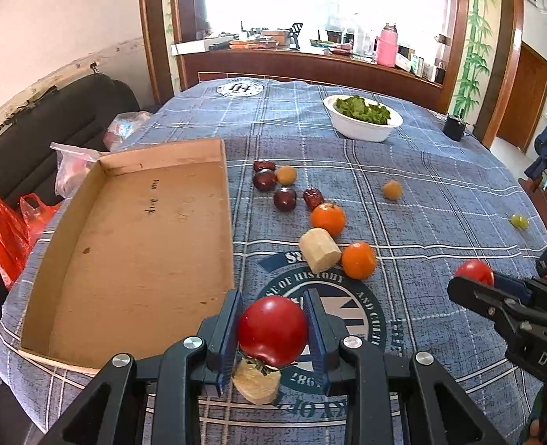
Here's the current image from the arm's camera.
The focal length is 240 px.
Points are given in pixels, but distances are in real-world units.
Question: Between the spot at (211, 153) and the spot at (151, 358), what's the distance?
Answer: roughly 12.1 inches

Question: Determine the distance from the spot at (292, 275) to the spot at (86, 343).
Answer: roughly 8.2 inches

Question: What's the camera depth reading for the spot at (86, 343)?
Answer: roughly 5.9 inches

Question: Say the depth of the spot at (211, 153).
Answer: roughly 13.2 inches

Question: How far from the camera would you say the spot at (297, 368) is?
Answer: roughly 6.3 inches

